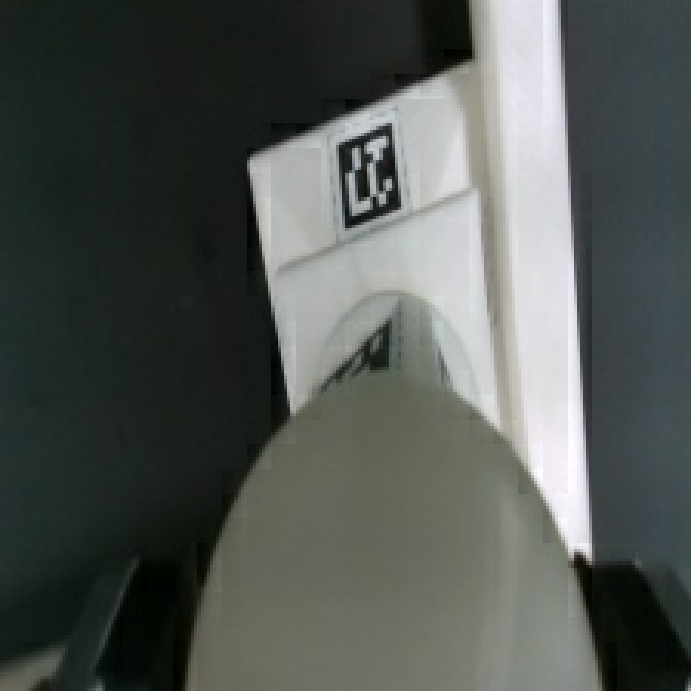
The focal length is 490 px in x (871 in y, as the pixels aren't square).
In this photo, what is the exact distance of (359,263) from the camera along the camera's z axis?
131 mm

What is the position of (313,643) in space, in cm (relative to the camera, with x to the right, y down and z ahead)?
(-0.5, 2.2, 6.3)

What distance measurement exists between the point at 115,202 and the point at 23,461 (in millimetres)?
80

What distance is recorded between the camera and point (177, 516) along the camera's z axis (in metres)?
0.215

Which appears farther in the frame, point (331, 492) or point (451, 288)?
point (451, 288)

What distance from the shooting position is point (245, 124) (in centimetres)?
18.6

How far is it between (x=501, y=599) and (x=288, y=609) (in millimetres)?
28

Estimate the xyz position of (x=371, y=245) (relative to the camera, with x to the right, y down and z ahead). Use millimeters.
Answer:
(6, -14, 131)

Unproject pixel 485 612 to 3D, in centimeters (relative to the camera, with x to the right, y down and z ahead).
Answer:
(1.8, 2.0, 6.3)

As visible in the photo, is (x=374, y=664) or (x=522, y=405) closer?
(x=374, y=664)

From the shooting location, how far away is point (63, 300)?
198 mm

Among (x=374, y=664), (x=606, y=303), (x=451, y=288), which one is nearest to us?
(x=374, y=664)

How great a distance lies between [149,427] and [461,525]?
0.173 metres

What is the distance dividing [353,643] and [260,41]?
14.9cm

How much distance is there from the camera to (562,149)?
156mm

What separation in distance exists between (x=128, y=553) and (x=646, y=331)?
22.6 cm

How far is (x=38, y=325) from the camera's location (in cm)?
20.0

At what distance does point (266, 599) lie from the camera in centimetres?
6.6

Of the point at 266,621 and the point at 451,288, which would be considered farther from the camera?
the point at 451,288

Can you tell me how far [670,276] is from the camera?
19.3cm

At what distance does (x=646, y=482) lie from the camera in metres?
0.208

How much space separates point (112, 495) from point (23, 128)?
0.090 meters

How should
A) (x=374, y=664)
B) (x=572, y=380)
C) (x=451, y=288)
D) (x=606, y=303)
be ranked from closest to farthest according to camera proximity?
(x=374, y=664), (x=451, y=288), (x=572, y=380), (x=606, y=303)
